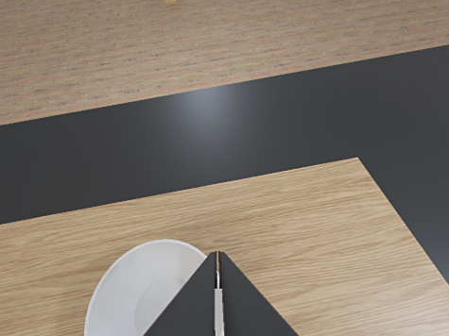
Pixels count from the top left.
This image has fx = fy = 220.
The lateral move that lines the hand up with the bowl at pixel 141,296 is 7.9 centimeters to the left.
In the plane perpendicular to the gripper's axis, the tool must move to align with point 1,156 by 35.7 centimeters to the left and 7.3 centimeters up.
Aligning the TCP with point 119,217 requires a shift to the left.
